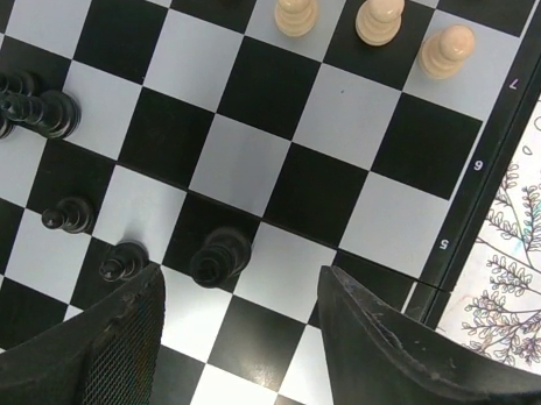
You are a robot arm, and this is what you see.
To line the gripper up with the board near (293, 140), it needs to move 1.9 cm to the right.
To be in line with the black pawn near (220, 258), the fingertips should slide 0.8 cm to the left.
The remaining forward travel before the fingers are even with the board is 6.4 cm.
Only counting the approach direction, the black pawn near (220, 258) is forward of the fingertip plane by 2.4 cm.
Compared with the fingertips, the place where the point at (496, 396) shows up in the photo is lower.
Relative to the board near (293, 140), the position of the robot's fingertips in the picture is lower.
